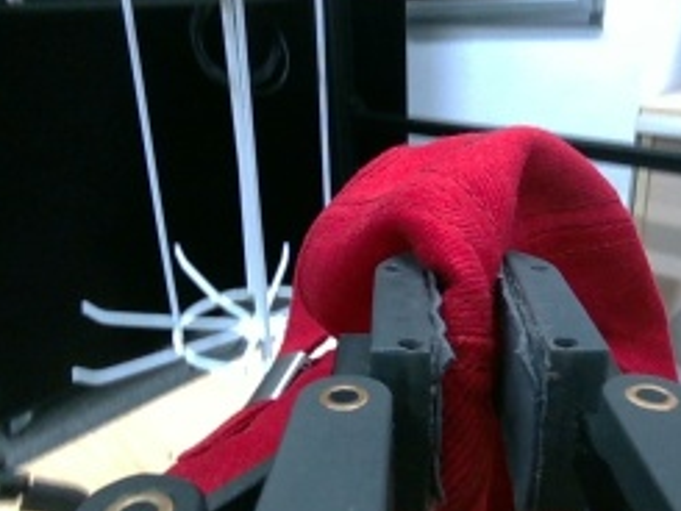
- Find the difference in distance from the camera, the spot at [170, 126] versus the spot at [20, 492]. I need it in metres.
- Something like 1.06 m.
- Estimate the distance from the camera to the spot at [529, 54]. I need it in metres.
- Estimated at 1.43 m.
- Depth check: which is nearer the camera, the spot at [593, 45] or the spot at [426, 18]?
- The spot at [593, 45] is in front.
